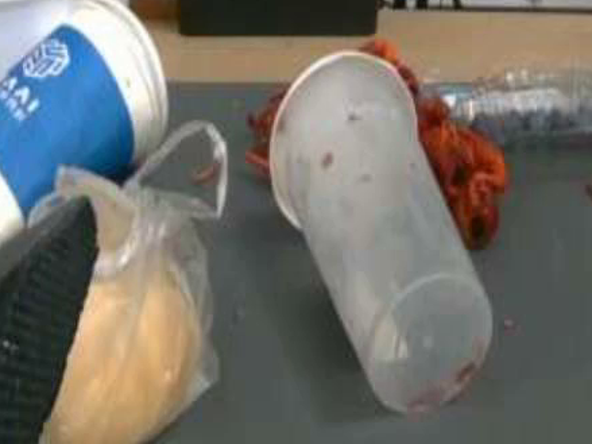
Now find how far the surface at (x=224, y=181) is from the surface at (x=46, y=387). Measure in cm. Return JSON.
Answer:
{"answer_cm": 26.7}
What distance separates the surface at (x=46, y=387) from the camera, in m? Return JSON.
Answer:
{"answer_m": 0.102}
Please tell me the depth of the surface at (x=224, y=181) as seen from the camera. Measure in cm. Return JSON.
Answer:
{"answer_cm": 36.7}
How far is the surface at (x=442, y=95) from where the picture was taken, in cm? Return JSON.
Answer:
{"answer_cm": 59.2}
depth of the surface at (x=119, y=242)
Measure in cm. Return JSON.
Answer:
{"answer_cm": 25.1}
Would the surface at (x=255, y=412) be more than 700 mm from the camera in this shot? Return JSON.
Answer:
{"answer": false}
